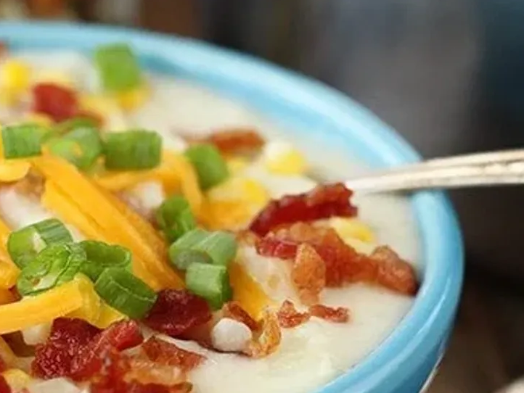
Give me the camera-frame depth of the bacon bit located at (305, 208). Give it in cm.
29.3 centimetres

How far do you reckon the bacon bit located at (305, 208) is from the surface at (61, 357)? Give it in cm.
5.3 centimetres

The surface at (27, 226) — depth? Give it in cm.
27.8 centimetres

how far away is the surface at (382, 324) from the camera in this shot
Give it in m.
0.273 metres

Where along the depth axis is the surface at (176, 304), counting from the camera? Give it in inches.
10.7 inches

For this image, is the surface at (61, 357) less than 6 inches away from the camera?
Nope

